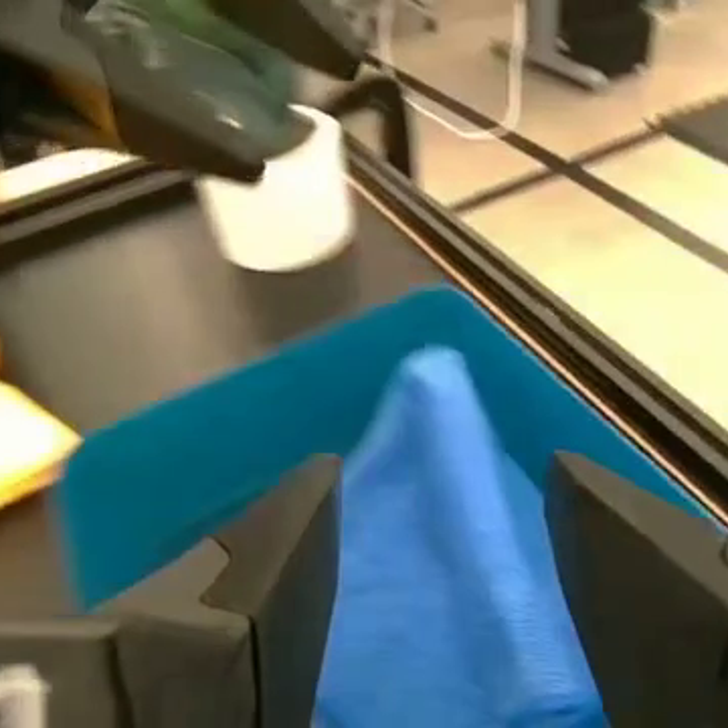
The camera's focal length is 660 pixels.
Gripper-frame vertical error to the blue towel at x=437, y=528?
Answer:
down 95 mm
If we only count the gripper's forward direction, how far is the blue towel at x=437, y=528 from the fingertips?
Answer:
124 mm
